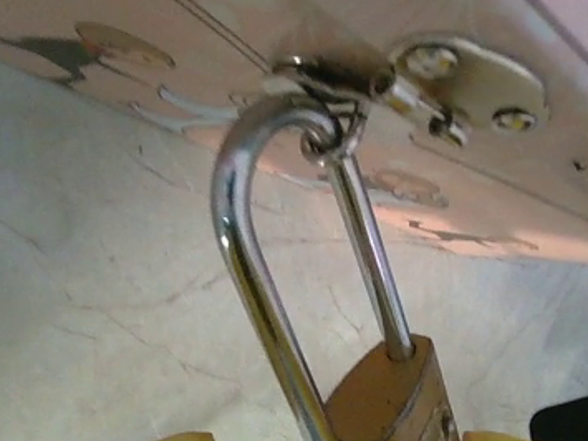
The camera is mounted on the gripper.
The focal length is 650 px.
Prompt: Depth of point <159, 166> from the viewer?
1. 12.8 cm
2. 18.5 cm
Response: 1

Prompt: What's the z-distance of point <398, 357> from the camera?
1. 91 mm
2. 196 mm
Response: 1

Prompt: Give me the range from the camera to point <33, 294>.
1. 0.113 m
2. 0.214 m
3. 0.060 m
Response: 1

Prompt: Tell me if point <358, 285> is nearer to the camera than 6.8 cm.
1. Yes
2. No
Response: 2

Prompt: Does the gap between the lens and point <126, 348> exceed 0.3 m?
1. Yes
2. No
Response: 2

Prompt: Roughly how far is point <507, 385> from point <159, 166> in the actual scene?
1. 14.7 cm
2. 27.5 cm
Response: 1

